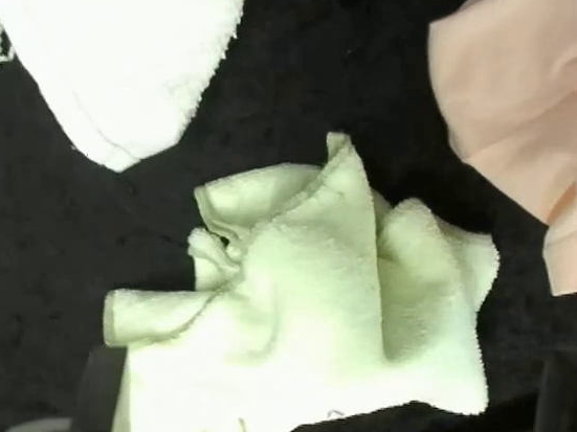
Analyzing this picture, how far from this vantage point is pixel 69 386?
437mm

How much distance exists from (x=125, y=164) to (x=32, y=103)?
6.3cm

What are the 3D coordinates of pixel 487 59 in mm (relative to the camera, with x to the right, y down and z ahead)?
(79, -63, 329)

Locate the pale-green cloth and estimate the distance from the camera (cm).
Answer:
(315, 307), 33.1 cm

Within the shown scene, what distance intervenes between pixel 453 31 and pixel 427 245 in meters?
0.092

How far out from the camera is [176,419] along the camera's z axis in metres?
0.395

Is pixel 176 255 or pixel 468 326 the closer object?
pixel 468 326

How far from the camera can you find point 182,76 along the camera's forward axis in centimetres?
33.3

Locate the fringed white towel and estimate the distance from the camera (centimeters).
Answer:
(148, 24), 32.0 centimeters

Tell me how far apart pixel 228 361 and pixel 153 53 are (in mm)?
142

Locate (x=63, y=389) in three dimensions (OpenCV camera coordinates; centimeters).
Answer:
(-13.3, 10.3, 43.8)

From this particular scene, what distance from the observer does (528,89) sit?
0.323 m

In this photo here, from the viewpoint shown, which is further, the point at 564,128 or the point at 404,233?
the point at 404,233

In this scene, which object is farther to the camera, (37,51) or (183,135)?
(183,135)

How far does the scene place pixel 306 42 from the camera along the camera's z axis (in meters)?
0.371

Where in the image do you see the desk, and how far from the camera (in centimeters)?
(32,234), 40.4 centimeters

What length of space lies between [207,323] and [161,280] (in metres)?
0.070

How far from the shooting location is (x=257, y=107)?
1.253 ft

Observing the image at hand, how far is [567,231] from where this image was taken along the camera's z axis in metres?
0.327

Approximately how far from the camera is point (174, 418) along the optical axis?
39.4 cm
